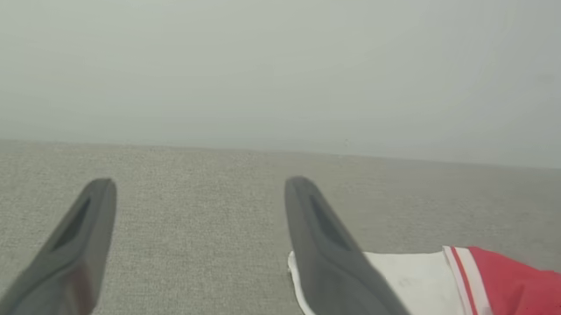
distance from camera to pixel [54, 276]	6.9cm
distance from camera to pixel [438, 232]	37.1cm
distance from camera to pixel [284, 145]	64.6cm
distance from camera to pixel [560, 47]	66.8cm
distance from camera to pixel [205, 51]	55.3cm
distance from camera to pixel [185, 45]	54.2cm
